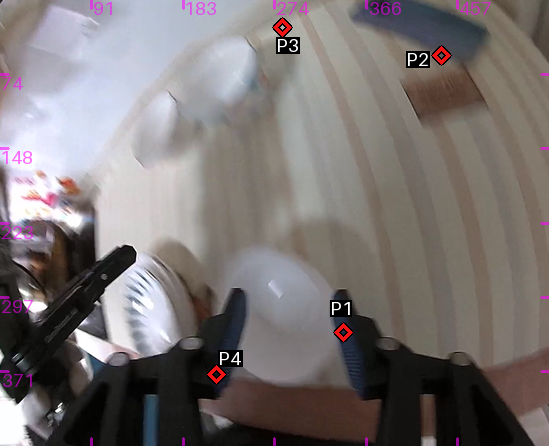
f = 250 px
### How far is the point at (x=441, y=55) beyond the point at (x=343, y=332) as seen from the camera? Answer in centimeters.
7.7 centimetres.

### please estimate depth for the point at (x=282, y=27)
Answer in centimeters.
28.0 centimetres.

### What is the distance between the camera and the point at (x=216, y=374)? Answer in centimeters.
6.7 centimetres.

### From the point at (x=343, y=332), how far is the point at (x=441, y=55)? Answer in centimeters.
26.5 centimetres.

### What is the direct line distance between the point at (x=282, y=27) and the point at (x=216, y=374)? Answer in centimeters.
39.1 centimetres.

